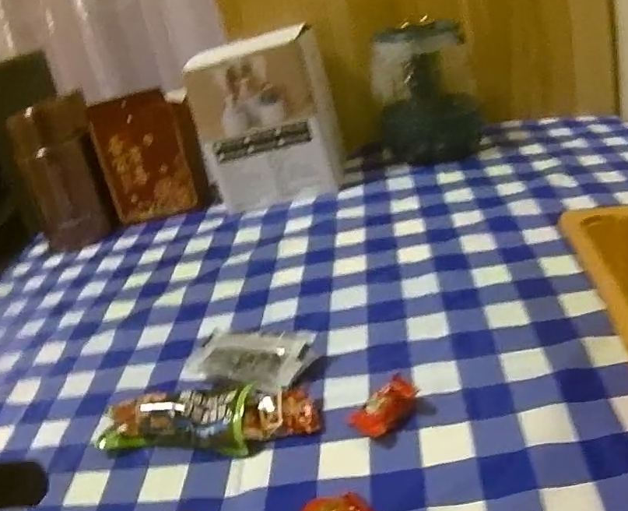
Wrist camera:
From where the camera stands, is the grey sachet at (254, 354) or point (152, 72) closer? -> The nearer one is the grey sachet at (254, 354).
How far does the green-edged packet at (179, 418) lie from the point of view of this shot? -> I'd say 33.0 cm.
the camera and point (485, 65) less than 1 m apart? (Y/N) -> Y.
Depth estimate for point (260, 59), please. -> Around 59.1 cm.
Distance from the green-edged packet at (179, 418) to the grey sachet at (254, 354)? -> I'd say 6.7 cm.
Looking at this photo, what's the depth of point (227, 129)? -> It's roughly 63.1 cm from the lens.
